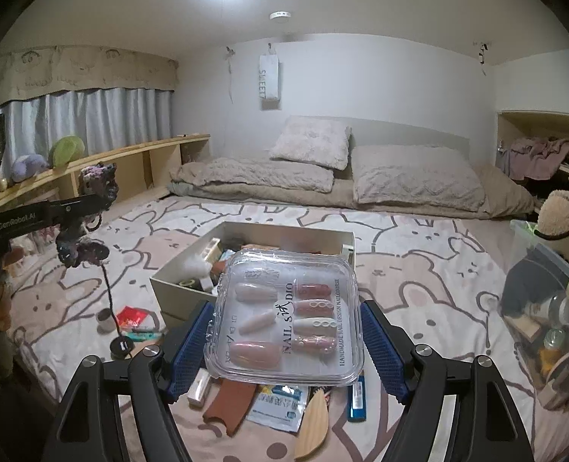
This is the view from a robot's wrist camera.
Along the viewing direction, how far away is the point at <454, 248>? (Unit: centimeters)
59.2
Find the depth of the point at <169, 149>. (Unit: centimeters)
117.7
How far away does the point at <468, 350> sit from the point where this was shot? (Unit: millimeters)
263
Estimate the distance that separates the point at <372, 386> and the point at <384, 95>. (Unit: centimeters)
139.6
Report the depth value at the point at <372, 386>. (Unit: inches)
10.0
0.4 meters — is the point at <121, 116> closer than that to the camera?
no
